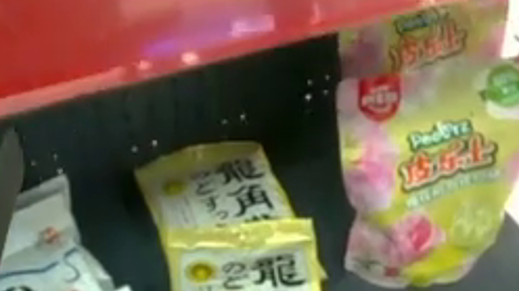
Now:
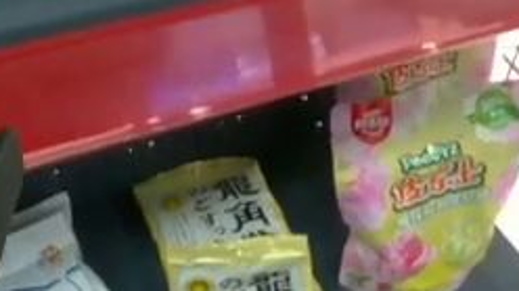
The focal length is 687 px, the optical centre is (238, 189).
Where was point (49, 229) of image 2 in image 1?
[47, 211]
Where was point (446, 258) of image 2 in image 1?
[455, 242]
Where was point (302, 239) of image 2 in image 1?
[306, 223]
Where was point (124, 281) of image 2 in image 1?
[124, 265]
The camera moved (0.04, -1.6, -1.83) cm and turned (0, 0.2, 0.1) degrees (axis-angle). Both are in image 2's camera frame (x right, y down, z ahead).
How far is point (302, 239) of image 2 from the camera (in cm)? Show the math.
Match in image 1: (306, 223)
Lens distortion: small
With the camera's turn undone = (306, 223) rotated by (0, -0.2, -0.1) degrees = (304, 223)
Shift in y = 223 - 239 = -16 px
Pixels from centre = 223 - 189 = 34 px
Depth = (focal length * move down - pixels from centre * move ahead) / shift = (687 * (-1.6) - 34 * (-1.83)) / (-16) = (-1099.2 - (-62.22)) / (-16) = -1036.98 / (-16) = 64.8 cm
